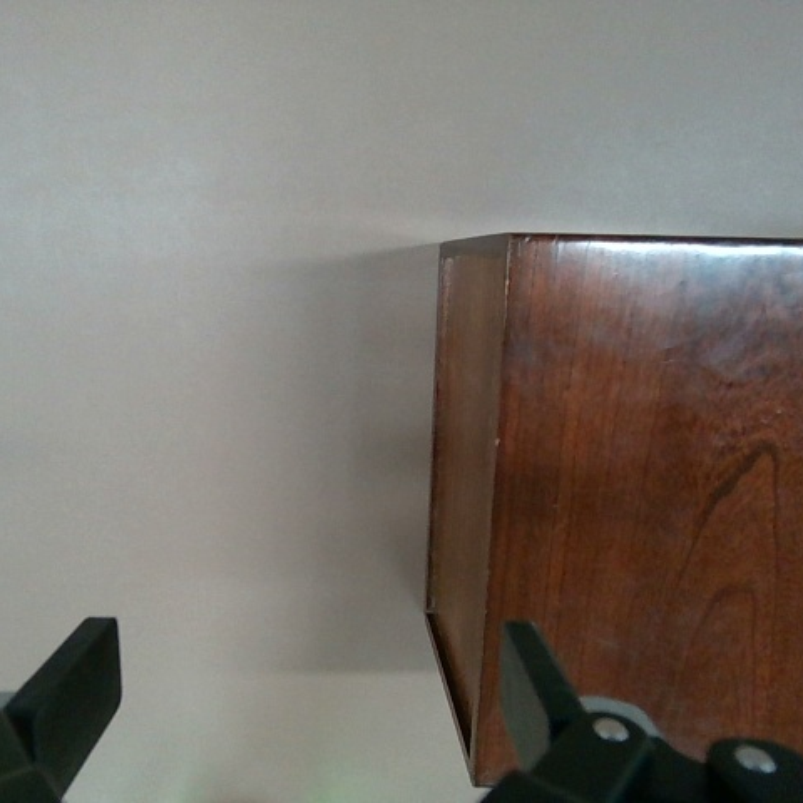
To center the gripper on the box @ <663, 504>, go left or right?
Right
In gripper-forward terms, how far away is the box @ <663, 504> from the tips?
Roughly 21.1 cm
